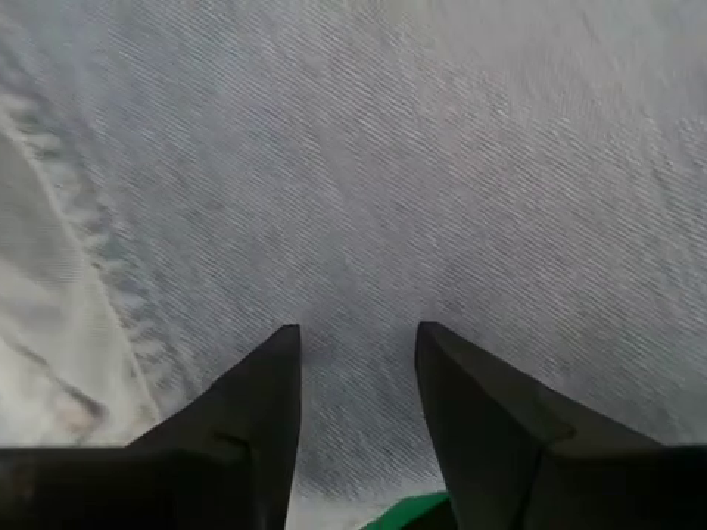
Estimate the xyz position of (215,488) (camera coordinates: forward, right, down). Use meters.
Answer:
(0.042, -0.012, 0.020)

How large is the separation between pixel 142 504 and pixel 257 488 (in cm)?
2.6

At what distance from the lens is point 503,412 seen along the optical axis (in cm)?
6.8

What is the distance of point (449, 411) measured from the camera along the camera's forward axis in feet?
0.298

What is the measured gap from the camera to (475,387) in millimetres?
77

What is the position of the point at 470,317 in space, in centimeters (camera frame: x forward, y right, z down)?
(11.8, 2.8, 1.3)

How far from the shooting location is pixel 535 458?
0.203 feet

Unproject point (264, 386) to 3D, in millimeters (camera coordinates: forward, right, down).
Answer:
(70, -13, 18)

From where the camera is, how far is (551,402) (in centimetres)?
6.8

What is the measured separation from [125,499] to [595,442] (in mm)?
51

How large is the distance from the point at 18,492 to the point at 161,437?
0.024 m

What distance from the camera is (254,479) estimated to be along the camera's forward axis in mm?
56

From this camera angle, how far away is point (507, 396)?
0.070 m

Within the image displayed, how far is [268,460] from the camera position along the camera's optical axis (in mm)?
63

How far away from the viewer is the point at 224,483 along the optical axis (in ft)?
0.146
